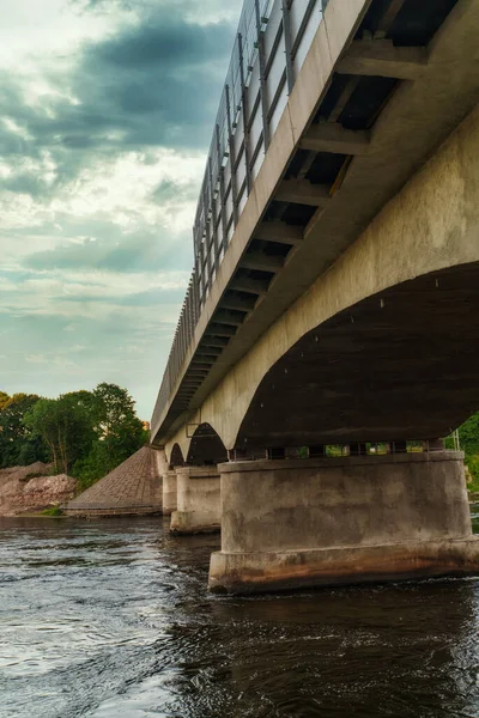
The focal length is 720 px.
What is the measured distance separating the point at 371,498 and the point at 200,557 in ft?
41.6

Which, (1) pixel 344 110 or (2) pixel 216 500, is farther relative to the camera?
(2) pixel 216 500

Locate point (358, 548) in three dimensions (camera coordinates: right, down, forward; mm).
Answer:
(3678, 5859, 22156)

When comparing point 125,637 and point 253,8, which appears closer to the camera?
point 253,8

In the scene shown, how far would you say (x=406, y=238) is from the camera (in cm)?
945

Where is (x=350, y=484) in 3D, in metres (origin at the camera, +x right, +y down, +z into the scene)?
(3.59, 4.05, 23.23)

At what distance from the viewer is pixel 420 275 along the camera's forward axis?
29.8 feet

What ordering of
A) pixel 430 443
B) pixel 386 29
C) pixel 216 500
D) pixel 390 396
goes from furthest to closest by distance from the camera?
pixel 216 500 → pixel 430 443 → pixel 390 396 → pixel 386 29

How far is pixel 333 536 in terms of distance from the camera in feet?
73.8

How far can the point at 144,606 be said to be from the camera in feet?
69.4

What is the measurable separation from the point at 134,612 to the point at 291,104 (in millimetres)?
15747

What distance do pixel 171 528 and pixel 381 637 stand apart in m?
33.1

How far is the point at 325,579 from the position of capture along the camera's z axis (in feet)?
71.2

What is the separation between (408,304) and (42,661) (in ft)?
34.0

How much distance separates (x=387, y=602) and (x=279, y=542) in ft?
14.2

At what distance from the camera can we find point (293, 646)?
49.0 feet

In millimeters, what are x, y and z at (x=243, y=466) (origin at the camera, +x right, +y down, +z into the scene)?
(135, 3460, 23172)

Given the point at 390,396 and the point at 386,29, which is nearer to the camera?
the point at 386,29

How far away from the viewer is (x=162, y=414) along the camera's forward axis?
152ft

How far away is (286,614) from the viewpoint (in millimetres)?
18109

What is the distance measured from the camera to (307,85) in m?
8.21

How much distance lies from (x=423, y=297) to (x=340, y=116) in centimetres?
387

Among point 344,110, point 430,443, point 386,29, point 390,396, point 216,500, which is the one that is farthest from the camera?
point 216,500
